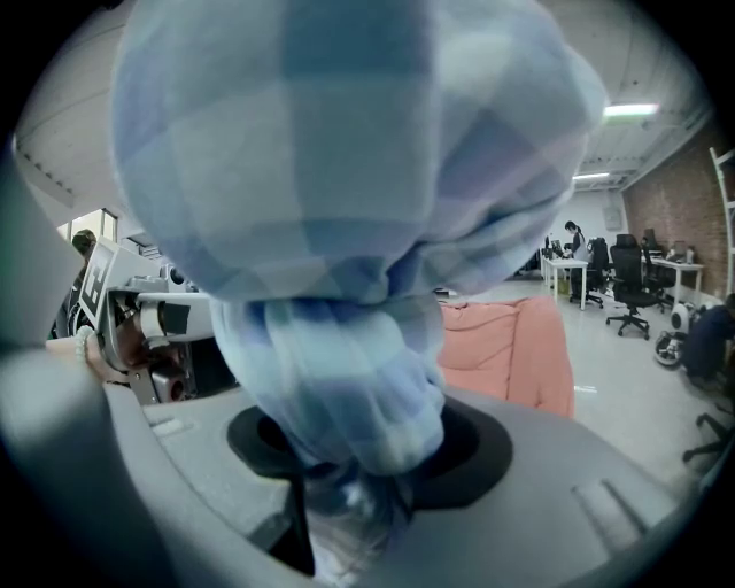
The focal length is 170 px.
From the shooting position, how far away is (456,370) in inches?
22.44

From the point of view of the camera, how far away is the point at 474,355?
53.2cm

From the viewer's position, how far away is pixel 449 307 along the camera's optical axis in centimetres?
65.2

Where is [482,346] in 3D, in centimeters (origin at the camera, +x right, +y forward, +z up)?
(39.4, 52.0, -17.9)

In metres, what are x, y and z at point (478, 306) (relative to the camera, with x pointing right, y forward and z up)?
(0.410, 0.583, -0.045)

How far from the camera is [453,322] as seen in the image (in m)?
0.607

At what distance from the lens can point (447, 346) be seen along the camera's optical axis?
0.599 metres

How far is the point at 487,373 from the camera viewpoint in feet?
1.624

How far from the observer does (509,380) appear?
440 millimetres

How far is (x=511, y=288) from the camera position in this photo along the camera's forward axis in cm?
358.7

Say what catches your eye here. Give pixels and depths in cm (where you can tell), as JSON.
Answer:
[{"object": "cloth", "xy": [345, 230]}, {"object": "seat", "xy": [505, 345], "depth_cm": 47.9}]
